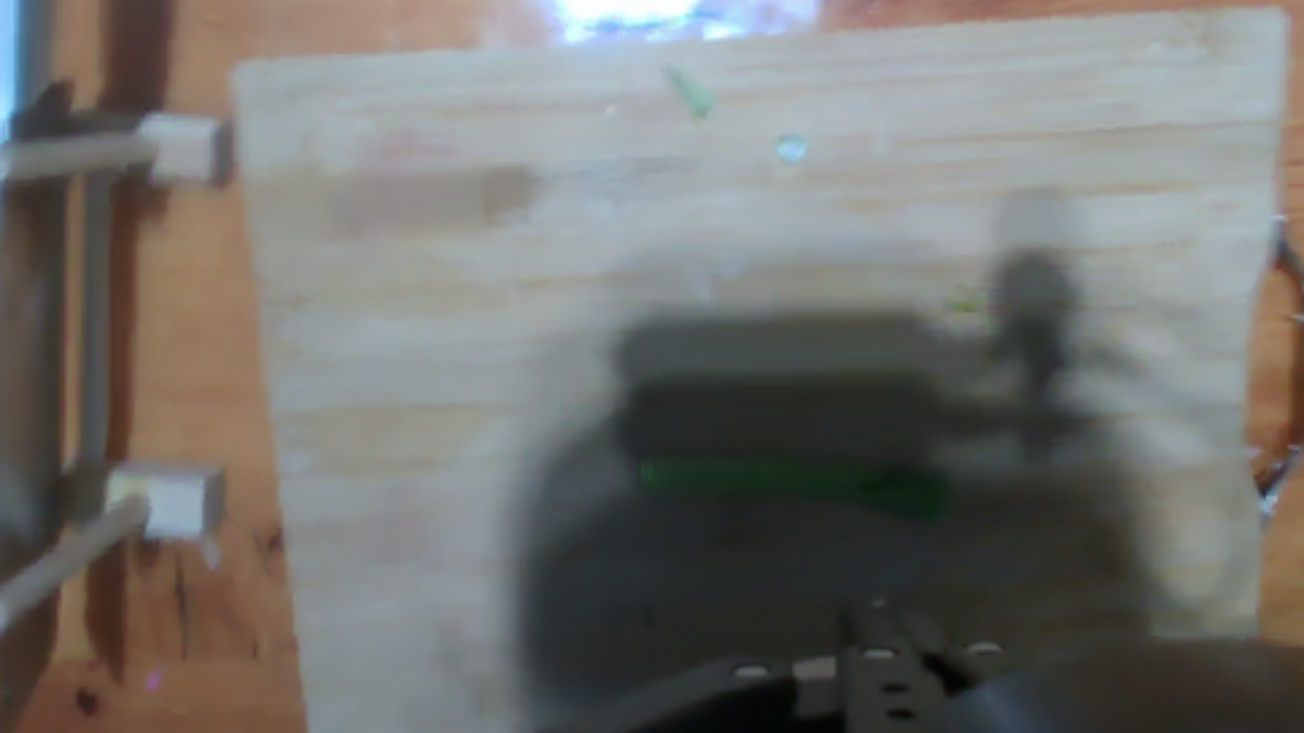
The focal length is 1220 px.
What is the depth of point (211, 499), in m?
0.409
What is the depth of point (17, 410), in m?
0.337
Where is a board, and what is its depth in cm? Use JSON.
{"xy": [898, 268], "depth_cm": 39.7}
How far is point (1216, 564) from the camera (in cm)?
42.1
